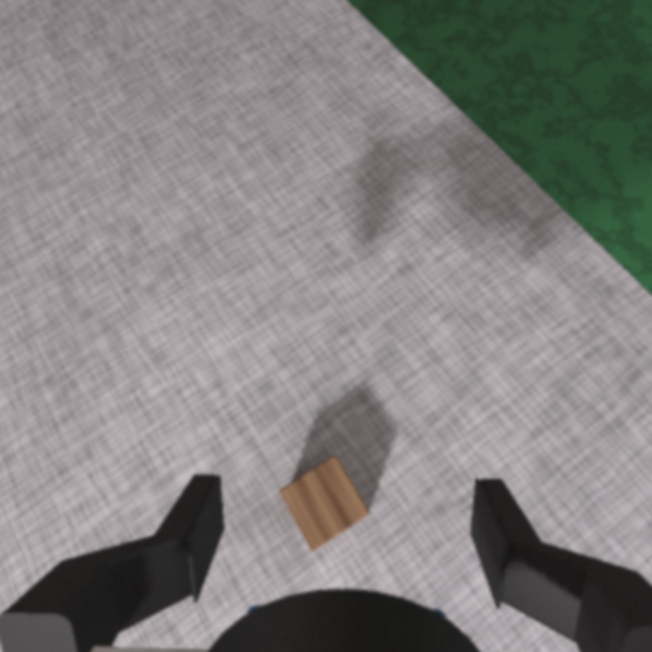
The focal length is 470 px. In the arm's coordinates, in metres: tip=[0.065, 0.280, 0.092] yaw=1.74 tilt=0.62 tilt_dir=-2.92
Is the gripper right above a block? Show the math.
Block: at (324, 503)
Where the gripper would land if lowered vertically: (352, 499)
Offset right in the picture ≈ -0.013 m
Offset up in the picture ≈ -0.002 m
Picture right, in the arm's axes = (cos(yaw), sin(yaw)) = (cos(1.74), sin(1.74)) = (-0.168, 0.986)
Picture up, in the arm's axes = (-sin(yaw), cos(yaw)) = (-0.986, -0.168)
Move = offset right · picture right + offset up · picture up = -0.013 · (-0.168, 0.986) + (-0.002) · (-0.986, -0.168) = (0.004, -0.012) m
Goal = tip + move = (0.065, 0.280) + (0.004, -0.012) = (0.069, 0.268) m
Distance to move = √(0.004² + (-0.012)²) = 0.013 m
Lined up (within 0.02 m)? 0.013 < 0.02, so yes
